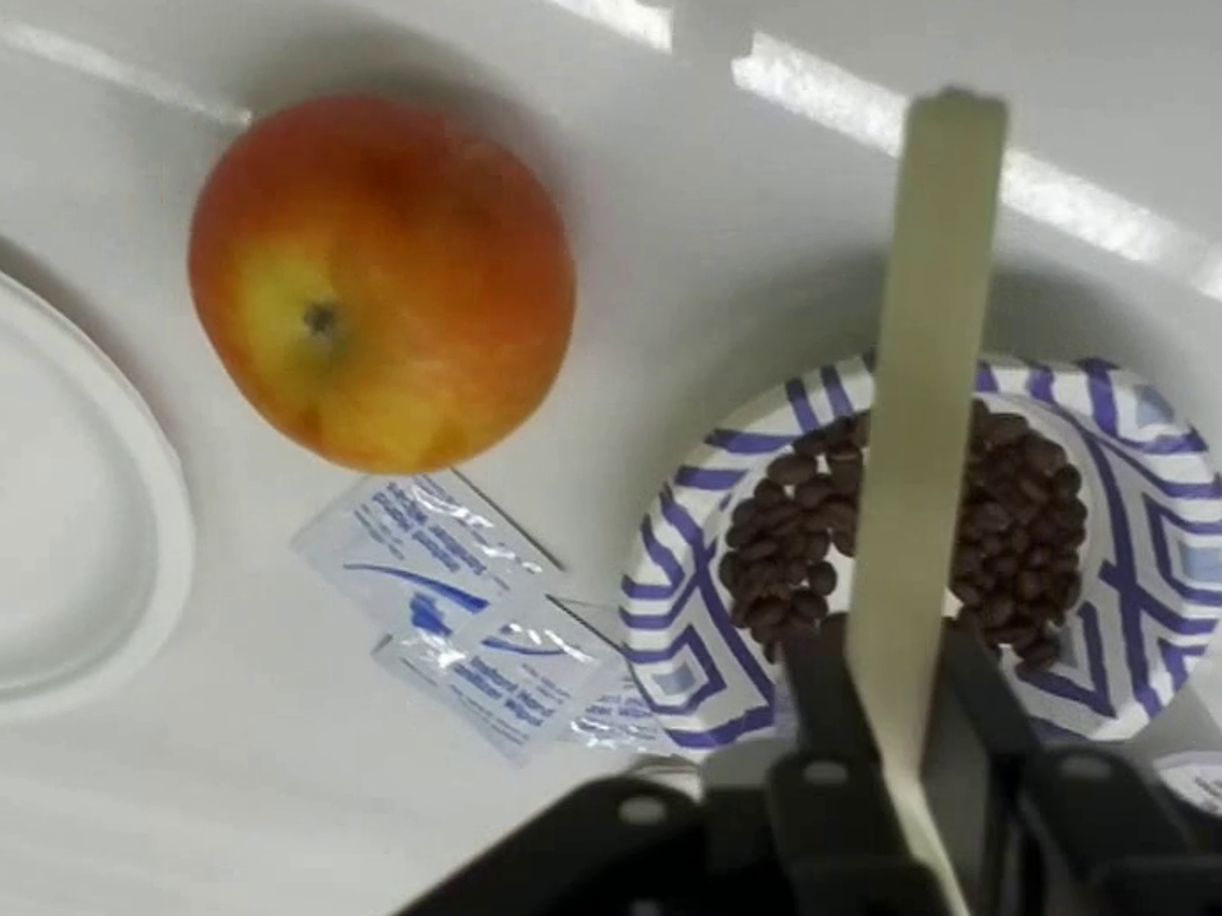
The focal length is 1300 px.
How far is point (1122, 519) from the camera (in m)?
0.33
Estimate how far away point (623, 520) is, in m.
0.35
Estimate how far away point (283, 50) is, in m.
0.27
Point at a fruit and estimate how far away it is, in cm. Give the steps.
Pixel: (381, 259)
Edges: (206, 185), (553, 380)
Span in the image = √((553 − 206)² + (380 − 185)²) = 398 px
True span ≈ 7.6 cm
Depth = focal length × true span / span in the image = 1300 × 7.6 / 398 = 24.8 cm
